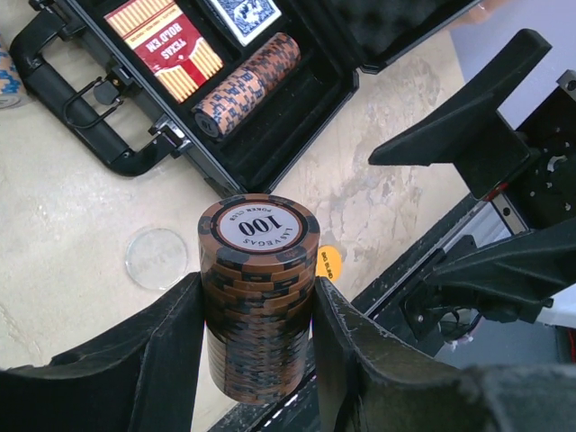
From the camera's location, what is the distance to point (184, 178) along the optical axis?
0.382m

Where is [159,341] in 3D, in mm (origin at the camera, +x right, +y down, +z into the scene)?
(-29, 28, 85)

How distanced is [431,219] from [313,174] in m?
0.239

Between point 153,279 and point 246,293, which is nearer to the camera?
point 246,293

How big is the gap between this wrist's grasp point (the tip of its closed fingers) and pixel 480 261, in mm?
132

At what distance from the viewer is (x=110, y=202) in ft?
1.121

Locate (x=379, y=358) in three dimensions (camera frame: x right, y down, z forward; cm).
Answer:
(1.7, 2.7, 7.3)

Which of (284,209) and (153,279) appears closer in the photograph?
(284,209)

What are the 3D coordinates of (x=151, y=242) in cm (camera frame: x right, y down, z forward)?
(-12.7, 2.5, 35.7)

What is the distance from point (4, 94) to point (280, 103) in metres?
0.261

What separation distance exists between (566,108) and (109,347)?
281 millimetres

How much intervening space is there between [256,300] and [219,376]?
48mm

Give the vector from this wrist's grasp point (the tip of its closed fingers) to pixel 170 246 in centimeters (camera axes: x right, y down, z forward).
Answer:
(-10.1, 0.4, 21.8)

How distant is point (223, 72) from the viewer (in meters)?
0.381

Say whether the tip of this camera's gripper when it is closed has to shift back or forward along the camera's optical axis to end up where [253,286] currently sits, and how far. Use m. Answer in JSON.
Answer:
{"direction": "back", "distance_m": 0.032}

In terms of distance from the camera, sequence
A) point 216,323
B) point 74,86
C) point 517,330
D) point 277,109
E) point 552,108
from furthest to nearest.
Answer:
point 517,330
point 277,109
point 74,86
point 552,108
point 216,323

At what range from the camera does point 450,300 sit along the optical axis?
1.854ft

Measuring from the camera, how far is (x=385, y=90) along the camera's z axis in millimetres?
558

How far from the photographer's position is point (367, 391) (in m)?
0.062

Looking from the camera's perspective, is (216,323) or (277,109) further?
(277,109)

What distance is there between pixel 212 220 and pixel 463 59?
726mm

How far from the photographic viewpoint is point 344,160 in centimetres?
50.6

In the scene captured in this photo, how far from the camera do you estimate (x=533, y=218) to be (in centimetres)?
26.1

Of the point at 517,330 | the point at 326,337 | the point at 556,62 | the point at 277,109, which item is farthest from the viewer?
the point at 517,330

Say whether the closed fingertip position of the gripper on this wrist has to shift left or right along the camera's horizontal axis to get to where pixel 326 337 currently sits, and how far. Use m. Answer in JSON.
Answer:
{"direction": "right", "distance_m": 0.021}

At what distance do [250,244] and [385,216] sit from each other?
1.489 ft

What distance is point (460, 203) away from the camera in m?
0.653
